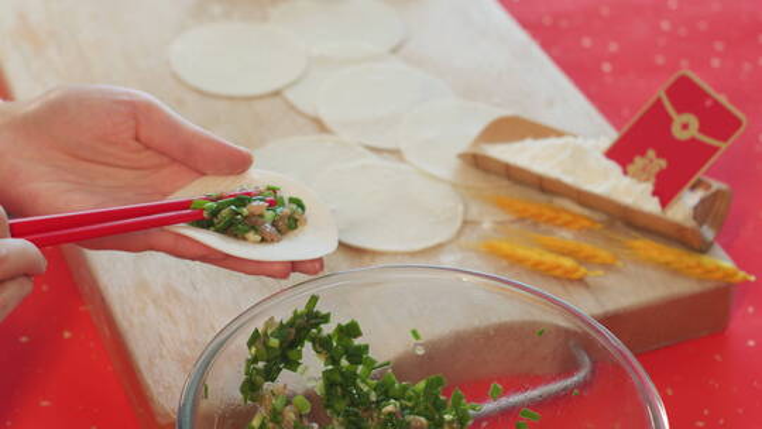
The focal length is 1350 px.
### Any idea how wide the red envelope is?
The red envelope is roughly 69 mm across.

### Work out how far the dumpling wrapper near 267,251 is from the camera's viewpoint.
Seen from the camera, the dumpling wrapper near 267,251 lies at a depth of 684 mm.

### Estimate the distance between the camera and the red envelope.
In this image, the depth of the red envelope is roughly 776 mm.

